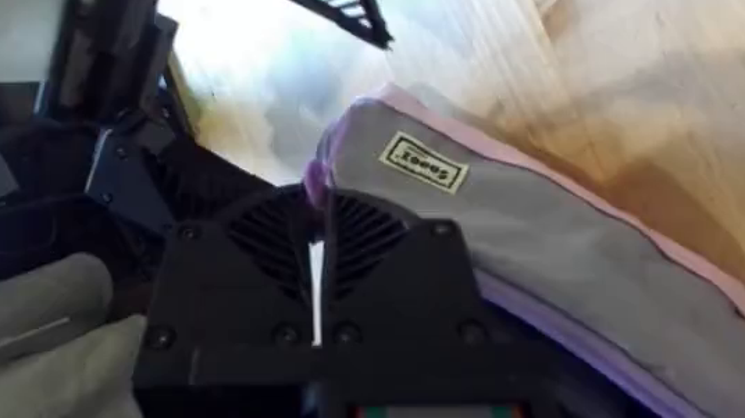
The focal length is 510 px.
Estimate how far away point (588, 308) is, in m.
0.207
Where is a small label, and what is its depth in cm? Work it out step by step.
Location: (409, 156)
Opposite edges: (389, 146), (461, 182)
Apparent size = sqrt((461 - 389)^2 + (182 - 146)^2) = 80 px
Actual size ≈ 3.8 cm
Depth = focal length * actual size / apparent size = 510 * 3.8 / 80 = 24.2 cm
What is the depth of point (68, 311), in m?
1.116
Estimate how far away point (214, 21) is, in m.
0.416
